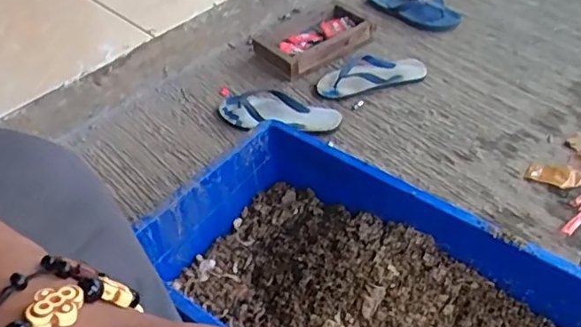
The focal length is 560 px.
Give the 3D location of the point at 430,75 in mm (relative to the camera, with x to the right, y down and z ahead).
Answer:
(313, -195, 1246)

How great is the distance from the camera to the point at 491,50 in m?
1.312

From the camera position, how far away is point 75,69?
1.158 metres

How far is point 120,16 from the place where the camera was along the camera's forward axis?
134.0 centimetres

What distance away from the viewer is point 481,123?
1.139 m

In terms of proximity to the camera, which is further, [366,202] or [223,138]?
[223,138]

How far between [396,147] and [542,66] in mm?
431

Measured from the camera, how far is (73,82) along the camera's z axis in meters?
1.133

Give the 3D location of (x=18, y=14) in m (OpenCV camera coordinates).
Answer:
(-0.713, -0.389, 1.457)

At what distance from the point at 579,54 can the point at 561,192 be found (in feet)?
1.893

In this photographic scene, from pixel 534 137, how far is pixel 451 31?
1.218 ft

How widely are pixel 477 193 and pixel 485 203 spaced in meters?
0.028

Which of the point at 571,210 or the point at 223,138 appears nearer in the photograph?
the point at 571,210

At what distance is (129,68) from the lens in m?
1.202

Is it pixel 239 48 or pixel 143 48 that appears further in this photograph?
pixel 239 48

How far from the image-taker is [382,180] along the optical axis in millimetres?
787

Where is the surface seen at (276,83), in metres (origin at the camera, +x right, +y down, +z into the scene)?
(-0.032, -0.181, 1.272)

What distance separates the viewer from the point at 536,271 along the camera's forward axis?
0.691 meters

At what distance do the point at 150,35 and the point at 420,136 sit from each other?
0.633 meters

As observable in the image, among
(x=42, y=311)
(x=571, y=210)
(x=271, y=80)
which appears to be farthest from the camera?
(x=271, y=80)

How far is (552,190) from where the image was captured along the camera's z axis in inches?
39.91

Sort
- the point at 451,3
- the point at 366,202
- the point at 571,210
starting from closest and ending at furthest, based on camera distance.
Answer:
the point at 366,202
the point at 571,210
the point at 451,3

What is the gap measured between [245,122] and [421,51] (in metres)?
0.482
